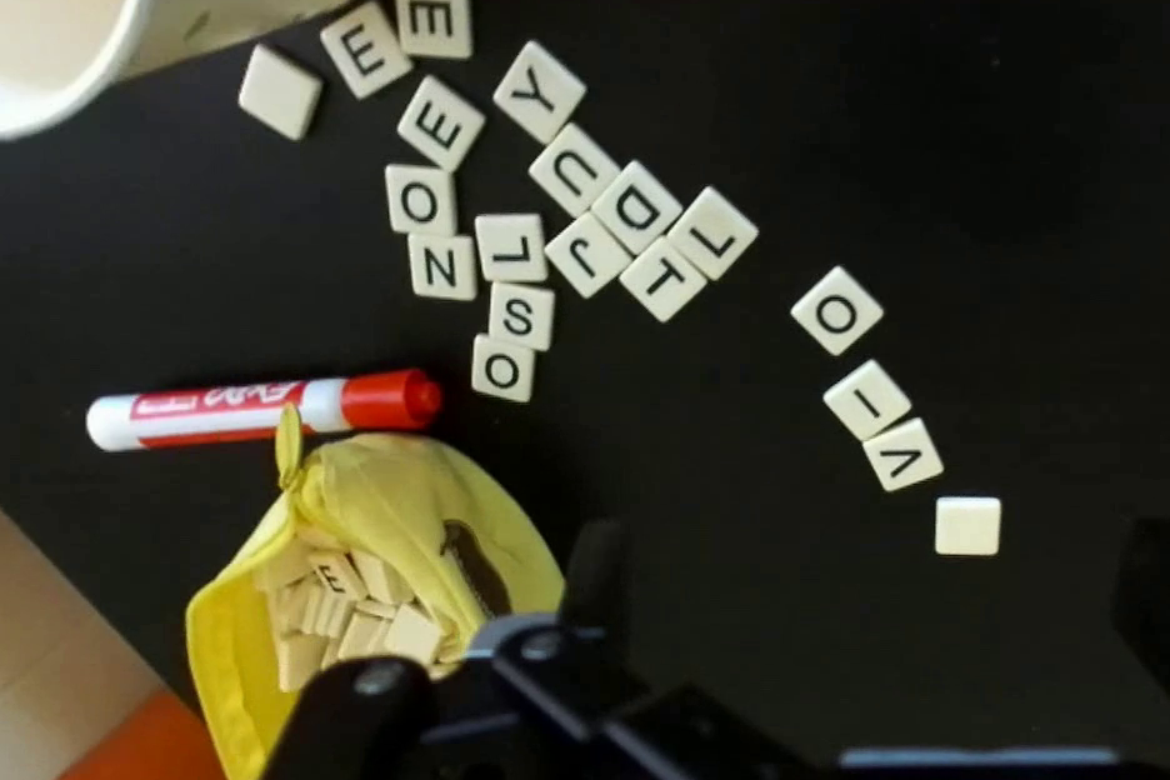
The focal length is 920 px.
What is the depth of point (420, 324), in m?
0.285
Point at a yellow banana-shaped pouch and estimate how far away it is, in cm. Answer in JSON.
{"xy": [438, 496], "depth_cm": 27.6}
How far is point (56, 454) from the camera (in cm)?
33.5
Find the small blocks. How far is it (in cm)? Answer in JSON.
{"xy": [638, 209], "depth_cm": 25.6}
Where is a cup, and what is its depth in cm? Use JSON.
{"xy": [169, 35], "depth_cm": 15.8}
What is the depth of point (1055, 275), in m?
0.248
